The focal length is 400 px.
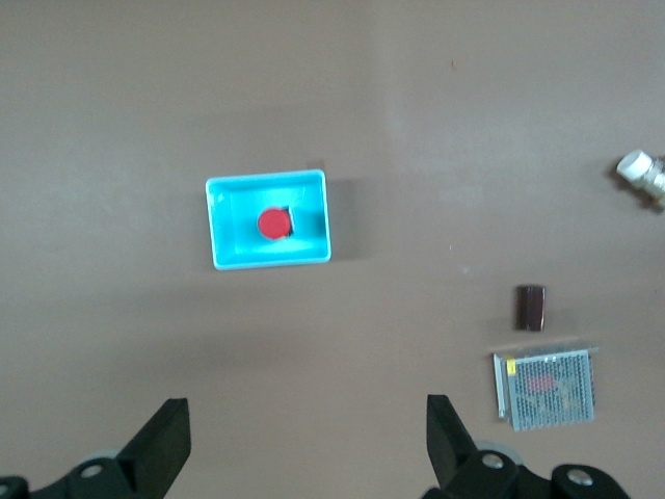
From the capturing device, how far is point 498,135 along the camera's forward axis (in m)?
0.54

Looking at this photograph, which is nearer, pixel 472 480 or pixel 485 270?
pixel 472 480

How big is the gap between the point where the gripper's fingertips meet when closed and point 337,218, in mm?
406

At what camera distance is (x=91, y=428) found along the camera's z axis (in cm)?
58.9

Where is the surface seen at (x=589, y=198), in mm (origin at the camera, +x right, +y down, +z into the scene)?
(348, -77, 547)

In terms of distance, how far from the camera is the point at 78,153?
550 mm

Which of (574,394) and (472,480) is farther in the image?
(574,394)

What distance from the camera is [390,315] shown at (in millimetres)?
567

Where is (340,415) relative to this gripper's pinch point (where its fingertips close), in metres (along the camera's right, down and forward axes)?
(0.017, 0.171, 0.418)

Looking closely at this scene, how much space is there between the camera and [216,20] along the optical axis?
530 mm

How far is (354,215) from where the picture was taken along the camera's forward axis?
554mm

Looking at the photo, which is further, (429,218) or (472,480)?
(429,218)

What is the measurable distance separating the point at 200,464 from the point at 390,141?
1.774 ft

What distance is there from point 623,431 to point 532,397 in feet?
0.57

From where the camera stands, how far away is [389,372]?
1.886 ft

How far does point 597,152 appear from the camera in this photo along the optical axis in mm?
541

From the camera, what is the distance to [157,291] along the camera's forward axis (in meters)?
0.57

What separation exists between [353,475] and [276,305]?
0.915 ft

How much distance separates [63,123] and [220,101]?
219 millimetres

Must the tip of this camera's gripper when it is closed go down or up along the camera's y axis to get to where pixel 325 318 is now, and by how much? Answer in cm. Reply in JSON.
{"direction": "down", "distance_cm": 2.9}

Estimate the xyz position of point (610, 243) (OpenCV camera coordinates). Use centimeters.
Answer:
(38.1, -1.4, 55.3)

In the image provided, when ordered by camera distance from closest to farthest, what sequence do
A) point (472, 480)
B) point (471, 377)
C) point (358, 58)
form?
point (472, 480), point (358, 58), point (471, 377)

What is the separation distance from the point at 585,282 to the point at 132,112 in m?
0.67

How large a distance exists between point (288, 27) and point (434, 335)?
18.24 inches

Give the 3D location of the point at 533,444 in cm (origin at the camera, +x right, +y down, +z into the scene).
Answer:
(28.9, 27.8, 58.3)

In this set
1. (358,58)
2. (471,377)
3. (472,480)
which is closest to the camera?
(472,480)

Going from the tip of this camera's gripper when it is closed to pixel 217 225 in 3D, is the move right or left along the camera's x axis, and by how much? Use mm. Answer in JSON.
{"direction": "left", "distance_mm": 137}
